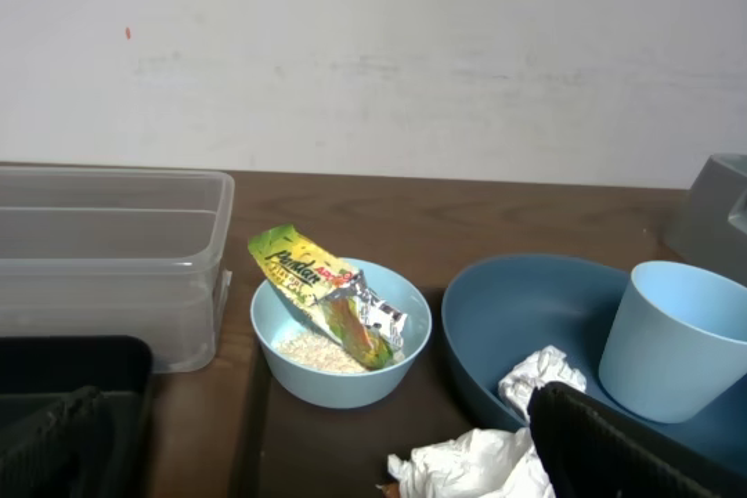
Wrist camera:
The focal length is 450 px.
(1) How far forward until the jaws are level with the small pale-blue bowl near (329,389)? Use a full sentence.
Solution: In the pointing direction, the distance still to close between the jaws and the small pale-blue bowl near (329,389) is 0.129 meters.
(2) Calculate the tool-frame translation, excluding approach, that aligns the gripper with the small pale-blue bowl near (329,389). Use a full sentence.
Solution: It's 0.007 meters right and 0.117 meters down in the gripper's frame.
